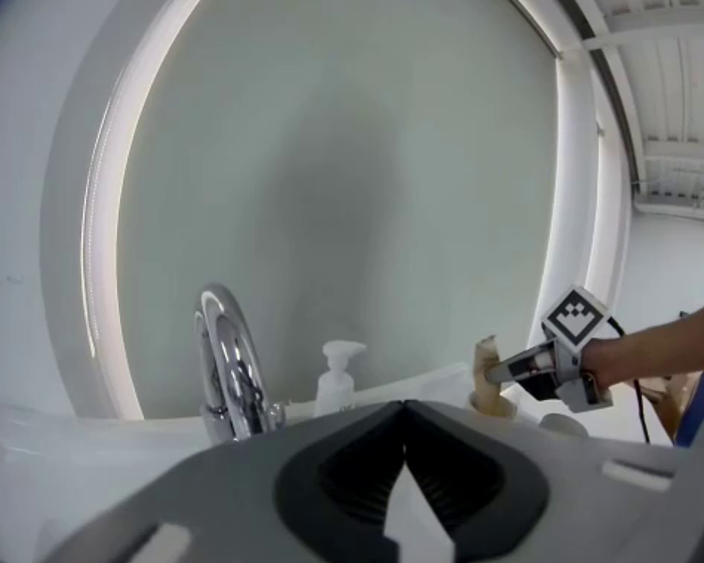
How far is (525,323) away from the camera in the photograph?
89.8cm

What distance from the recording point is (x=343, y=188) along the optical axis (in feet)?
1.49

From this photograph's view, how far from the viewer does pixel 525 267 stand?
79.9cm

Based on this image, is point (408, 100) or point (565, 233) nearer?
point (408, 100)

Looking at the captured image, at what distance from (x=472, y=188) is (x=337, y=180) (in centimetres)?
42.5

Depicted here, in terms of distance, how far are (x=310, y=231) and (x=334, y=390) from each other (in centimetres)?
30.0

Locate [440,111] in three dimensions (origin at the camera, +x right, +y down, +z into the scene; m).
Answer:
(0.224, -0.477, 0.505)

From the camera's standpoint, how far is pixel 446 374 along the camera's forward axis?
18.05 inches

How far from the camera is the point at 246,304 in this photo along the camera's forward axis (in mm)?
419

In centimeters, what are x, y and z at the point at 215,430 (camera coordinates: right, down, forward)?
(-16.6, 16.7, 21.7)

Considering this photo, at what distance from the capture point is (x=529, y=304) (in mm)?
882

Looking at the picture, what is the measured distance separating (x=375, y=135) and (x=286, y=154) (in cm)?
20.2

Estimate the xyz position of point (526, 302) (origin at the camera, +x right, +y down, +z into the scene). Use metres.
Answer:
(0.832, 0.096, 0.863)

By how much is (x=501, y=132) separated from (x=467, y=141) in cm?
22.5

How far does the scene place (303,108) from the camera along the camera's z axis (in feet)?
1.28

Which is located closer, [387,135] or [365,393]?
[365,393]

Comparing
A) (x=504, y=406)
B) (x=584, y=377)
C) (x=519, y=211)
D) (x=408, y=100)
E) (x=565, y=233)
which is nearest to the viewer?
(x=584, y=377)

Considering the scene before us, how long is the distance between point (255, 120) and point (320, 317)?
40.9cm

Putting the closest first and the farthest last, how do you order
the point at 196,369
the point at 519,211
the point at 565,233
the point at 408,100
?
the point at 196,369 → the point at 408,100 → the point at 519,211 → the point at 565,233

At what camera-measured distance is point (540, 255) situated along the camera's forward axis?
854 mm

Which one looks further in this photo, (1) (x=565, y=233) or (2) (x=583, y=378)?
(1) (x=565, y=233)

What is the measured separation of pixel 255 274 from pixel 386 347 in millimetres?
357

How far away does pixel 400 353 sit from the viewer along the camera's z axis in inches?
23.11
